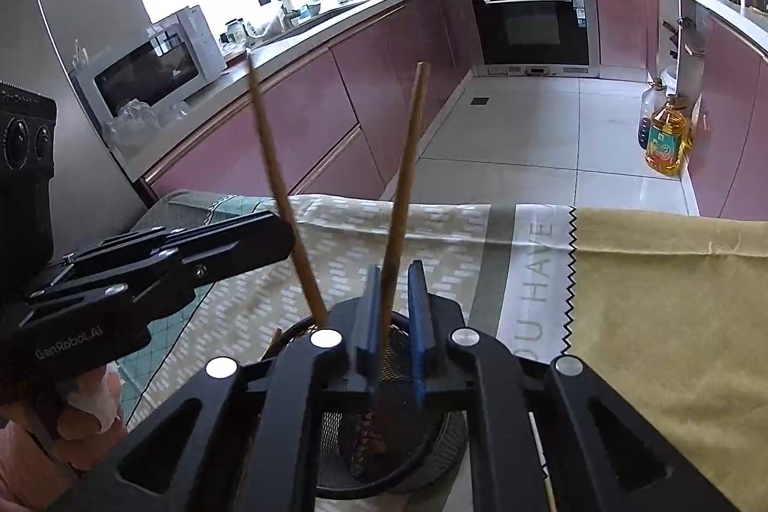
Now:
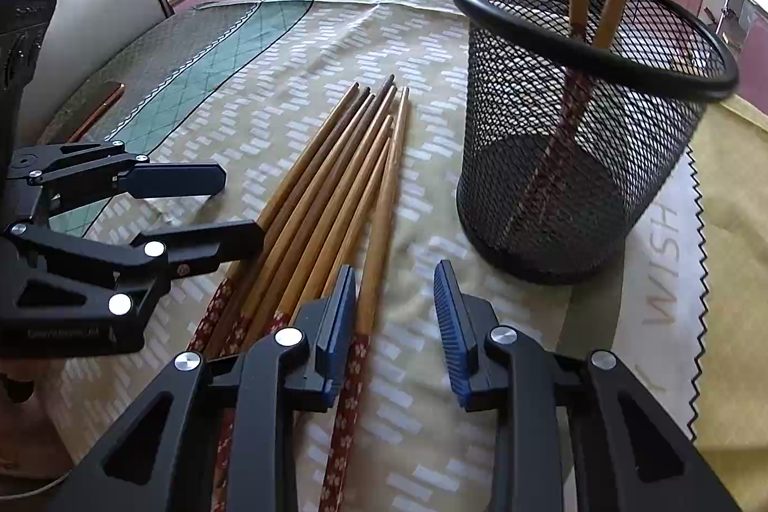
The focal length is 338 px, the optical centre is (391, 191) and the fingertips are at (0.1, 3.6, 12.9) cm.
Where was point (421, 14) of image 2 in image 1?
[329, 234]
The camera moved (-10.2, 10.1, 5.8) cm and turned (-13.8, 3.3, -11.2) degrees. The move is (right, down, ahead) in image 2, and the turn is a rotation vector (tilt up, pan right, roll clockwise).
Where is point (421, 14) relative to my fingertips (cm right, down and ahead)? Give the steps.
Match in image 1: (329, 234)
Lens distortion: too large to triangulate
Depth by eye ≈ 26.0 cm
Right of the camera ≈ 2.6 cm
Down from the camera ≈ -15.2 cm
From the fingertips = (right, down, depth) - fingertips = (2.6, -15.2, 26.0) - (0.1, 3.6, 12.9) = (2.5, -18.8, 13.1) cm
Would closing now pinch that exact spot? no
